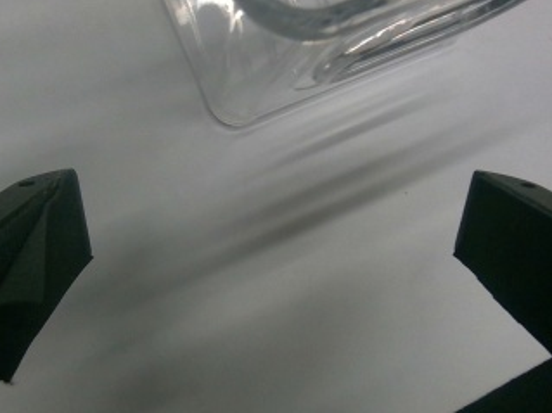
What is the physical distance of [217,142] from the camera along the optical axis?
0.371ft

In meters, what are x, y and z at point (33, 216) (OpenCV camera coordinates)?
(-0.044, 0.002, 0.066)

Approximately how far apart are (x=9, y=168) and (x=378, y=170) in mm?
111

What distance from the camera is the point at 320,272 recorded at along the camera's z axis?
12.2cm

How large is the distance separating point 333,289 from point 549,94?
4.26 inches

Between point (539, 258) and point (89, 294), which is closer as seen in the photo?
point (539, 258)

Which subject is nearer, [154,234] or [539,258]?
[539,258]

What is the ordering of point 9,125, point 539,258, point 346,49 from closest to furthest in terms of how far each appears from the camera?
point 539,258 < point 9,125 < point 346,49

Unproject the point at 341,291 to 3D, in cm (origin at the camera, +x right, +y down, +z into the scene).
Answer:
(2.1, 2.8, 12.4)

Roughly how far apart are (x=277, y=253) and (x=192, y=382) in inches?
1.86

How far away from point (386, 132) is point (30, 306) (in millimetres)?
111

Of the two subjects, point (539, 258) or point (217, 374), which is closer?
point (539, 258)

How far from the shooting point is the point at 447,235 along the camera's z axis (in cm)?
13.3

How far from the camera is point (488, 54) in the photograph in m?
0.136

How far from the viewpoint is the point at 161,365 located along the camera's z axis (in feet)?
0.362

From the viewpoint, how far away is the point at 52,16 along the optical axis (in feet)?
0.332

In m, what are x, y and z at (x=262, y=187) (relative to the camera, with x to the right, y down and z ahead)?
(-0.004, -0.006, 0.117)

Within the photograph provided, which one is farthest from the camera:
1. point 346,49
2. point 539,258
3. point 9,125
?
point 346,49

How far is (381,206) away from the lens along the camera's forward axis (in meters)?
0.127

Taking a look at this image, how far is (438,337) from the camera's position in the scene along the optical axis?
13.3cm

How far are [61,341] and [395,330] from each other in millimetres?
105

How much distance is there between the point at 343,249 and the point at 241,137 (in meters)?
0.049

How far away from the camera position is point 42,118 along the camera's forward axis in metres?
0.101
